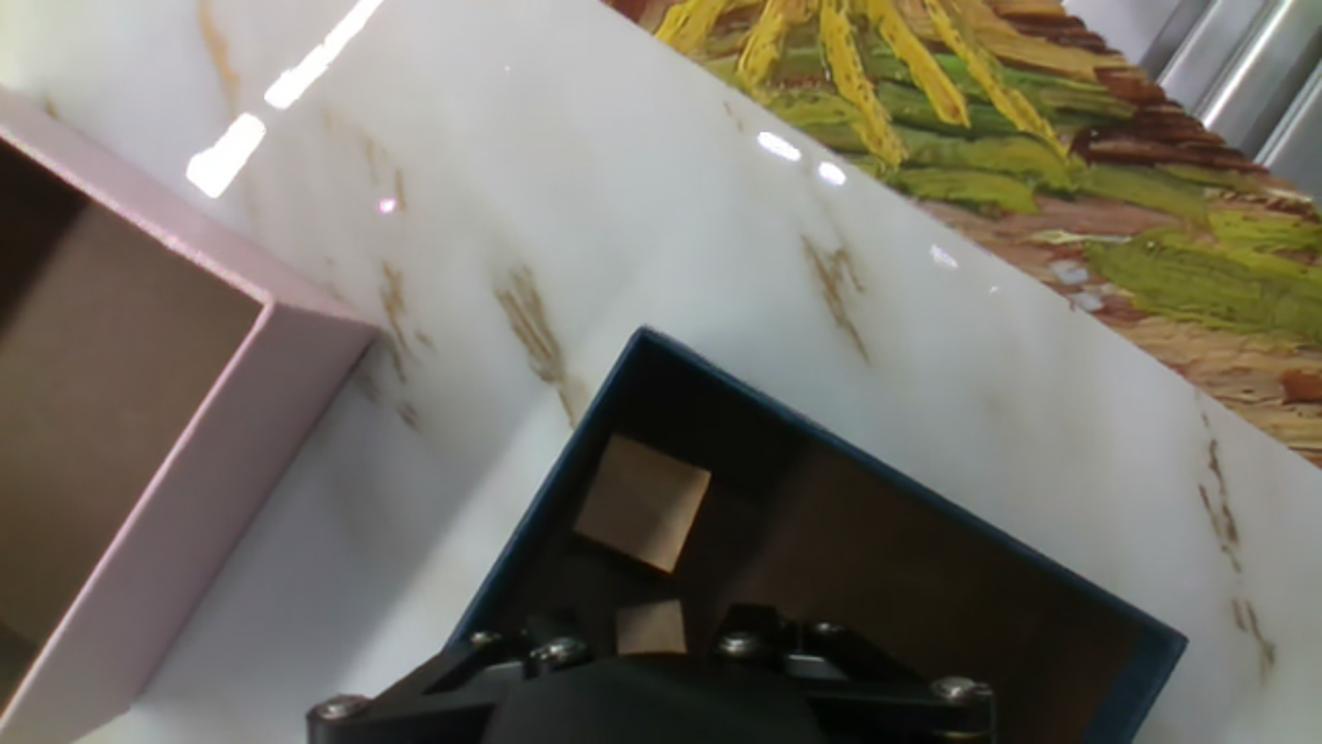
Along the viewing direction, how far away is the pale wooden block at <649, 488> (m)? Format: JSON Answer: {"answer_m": 0.261}
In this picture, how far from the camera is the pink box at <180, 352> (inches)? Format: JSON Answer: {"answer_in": 11.6}
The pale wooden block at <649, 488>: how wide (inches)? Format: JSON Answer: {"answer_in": 1.2}
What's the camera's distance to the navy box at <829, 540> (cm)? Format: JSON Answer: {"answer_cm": 28.7}
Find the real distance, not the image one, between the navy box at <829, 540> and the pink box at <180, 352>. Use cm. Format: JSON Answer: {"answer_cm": 21.1}
